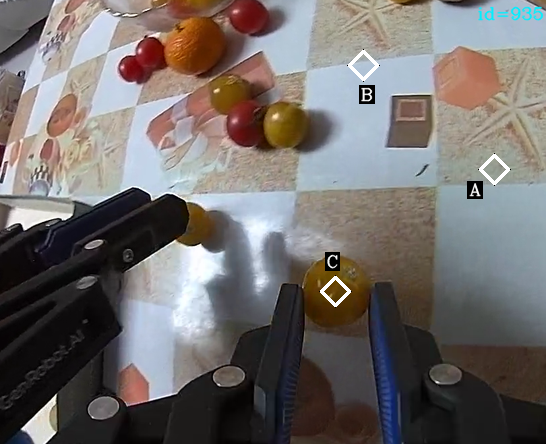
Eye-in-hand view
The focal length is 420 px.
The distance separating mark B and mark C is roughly 12.0 cm.
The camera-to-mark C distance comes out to 11.8 cm.
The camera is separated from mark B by 18.6 cm.
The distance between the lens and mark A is 14.8 cm.
